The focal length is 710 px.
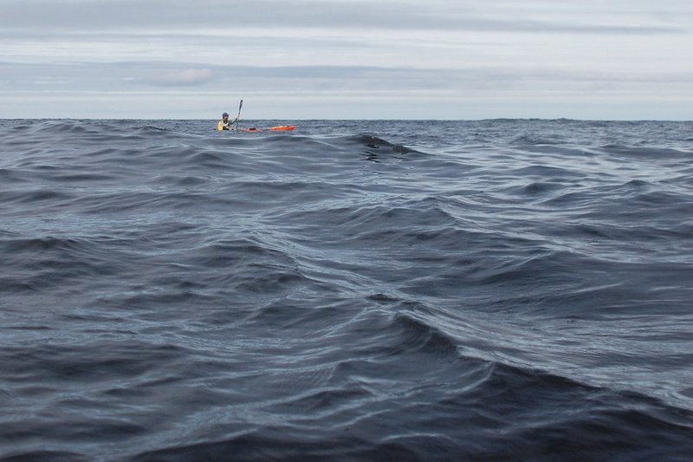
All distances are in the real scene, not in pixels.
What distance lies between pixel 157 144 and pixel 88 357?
1512 centimetres

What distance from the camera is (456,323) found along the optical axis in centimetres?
636

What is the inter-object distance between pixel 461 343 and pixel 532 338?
0.74 m

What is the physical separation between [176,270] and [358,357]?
328 centimetres

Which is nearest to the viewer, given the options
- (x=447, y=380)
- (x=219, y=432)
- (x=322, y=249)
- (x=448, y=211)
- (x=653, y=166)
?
(x=219, y=432)

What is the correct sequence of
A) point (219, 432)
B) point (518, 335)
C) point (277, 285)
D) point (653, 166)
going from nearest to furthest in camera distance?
point (219, 432)
point (518, 335)
point (277, 285)
point (653, 166)

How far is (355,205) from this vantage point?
479 inches

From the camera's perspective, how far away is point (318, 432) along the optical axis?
14.2 feet

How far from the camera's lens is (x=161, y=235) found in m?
9.86

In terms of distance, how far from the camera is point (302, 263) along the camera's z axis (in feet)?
27.8

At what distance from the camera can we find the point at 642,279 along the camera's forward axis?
26.3 ft

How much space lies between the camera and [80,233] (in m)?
9.70

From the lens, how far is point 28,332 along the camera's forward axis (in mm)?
5945

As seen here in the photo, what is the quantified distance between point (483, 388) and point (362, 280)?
305cm

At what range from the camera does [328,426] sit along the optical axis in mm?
4391

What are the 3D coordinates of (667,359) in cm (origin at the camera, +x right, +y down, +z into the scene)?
(254, 102, 564)

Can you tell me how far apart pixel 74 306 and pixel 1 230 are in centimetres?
379

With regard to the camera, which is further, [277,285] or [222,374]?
[277,285]

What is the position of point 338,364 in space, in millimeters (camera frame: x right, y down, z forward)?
(-62, 1004, 5359)

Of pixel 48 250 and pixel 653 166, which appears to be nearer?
pixel 48 250

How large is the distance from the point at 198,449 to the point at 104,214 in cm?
782

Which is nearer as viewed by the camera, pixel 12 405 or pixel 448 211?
pixel 12 405

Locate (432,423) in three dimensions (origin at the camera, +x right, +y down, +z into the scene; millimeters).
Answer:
(539, 1202, 4453)
